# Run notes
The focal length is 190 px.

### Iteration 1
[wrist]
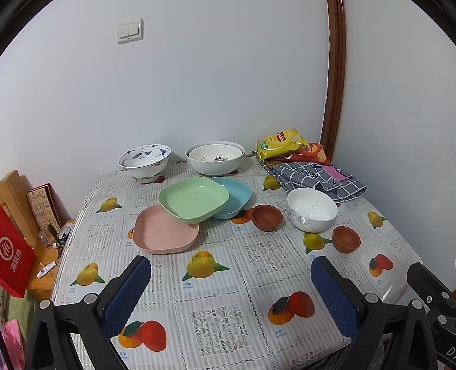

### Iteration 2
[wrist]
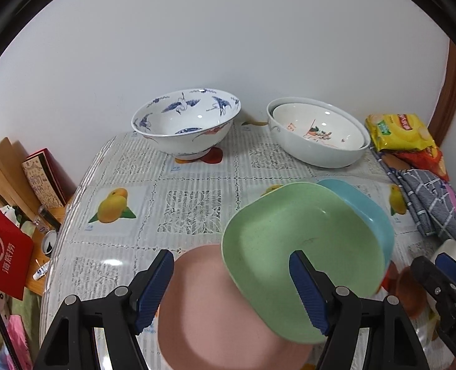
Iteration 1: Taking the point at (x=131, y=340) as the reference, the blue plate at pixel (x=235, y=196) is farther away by 12.3 inches.
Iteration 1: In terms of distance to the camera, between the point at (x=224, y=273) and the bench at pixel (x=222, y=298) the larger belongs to the point at (x=224, y=273).

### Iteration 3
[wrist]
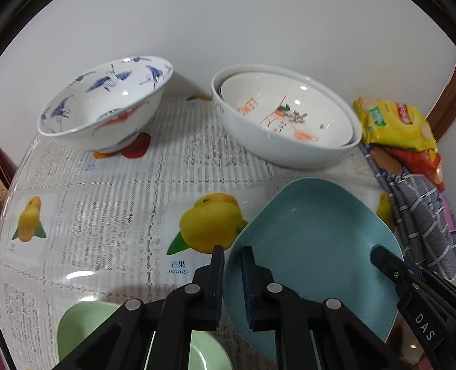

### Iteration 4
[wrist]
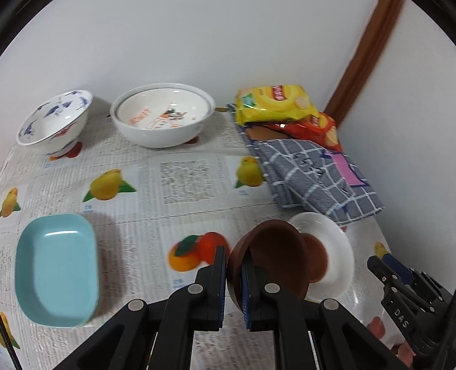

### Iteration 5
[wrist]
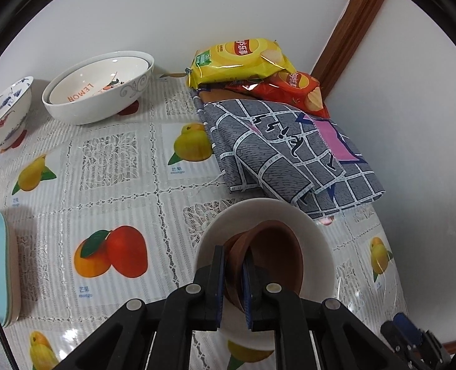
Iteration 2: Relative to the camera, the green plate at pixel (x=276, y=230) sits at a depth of 7.3 inches.
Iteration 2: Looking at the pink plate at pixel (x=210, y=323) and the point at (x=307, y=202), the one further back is the point at (x=307, y=202).

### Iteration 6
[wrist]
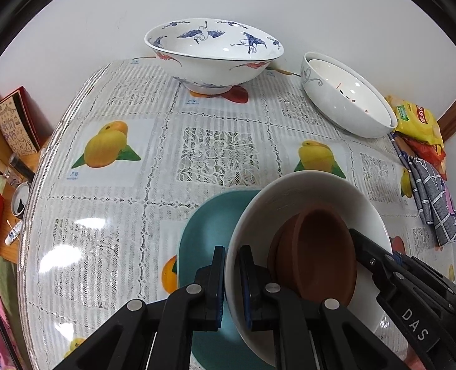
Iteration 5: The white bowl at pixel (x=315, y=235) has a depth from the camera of 6.1 inches.
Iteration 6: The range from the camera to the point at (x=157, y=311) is 2.4 inches.
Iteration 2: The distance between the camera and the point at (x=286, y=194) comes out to 7.6 inches.
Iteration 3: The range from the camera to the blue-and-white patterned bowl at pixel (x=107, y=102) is 9.1 inches.
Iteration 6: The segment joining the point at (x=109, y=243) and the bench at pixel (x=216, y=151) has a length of 5.4 inches.
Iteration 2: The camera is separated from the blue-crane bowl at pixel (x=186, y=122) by 14.3 inches.
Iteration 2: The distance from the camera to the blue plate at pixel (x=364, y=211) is 8.6 inches.
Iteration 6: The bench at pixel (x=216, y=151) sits 7.7 inches from the camera.
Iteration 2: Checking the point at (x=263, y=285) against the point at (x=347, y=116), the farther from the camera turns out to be the point at (x=347, y=116).
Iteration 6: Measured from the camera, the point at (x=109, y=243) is 5.4 inches away.
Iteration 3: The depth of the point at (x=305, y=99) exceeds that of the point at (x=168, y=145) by 1.7 inches.
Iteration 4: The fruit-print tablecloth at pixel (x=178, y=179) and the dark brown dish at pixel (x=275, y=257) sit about 8.2 inches from each other.
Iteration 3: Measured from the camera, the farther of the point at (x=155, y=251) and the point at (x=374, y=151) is the point at (x=374, y=151).
